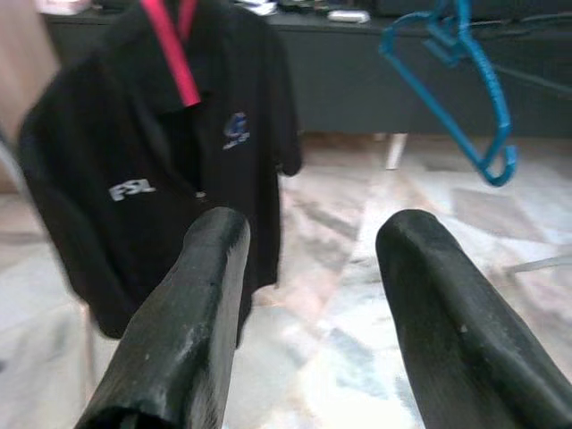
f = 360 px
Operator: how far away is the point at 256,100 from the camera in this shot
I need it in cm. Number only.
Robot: 48.5
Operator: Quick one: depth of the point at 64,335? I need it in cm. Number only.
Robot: 88.8
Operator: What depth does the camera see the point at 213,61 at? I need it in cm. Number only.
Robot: 39.5
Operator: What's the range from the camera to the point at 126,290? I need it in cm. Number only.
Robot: 46.8
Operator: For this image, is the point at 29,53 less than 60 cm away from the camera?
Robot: no
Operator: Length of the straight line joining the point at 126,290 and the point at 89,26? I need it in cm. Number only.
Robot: 90.1
